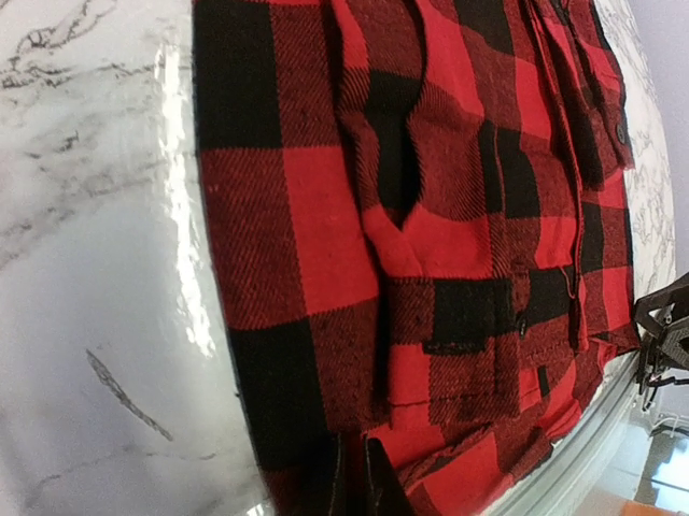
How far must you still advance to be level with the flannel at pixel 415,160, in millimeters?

37 mm

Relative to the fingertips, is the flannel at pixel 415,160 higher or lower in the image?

higher

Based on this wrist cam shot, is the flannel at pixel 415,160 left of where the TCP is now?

no

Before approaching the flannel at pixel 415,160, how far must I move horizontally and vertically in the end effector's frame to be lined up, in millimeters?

right by 17 mm / up by 73 mm

